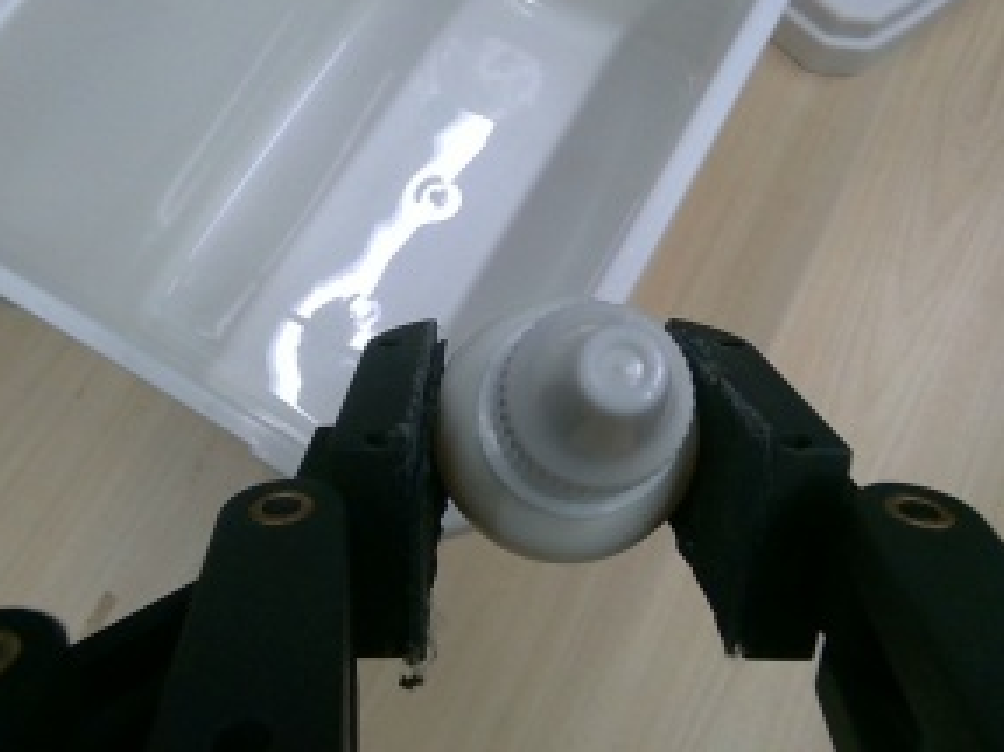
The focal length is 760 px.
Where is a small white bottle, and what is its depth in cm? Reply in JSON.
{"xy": [568, 438], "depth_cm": 7.9}
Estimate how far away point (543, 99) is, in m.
0.329
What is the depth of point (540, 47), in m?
0.336
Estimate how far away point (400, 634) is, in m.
0.078
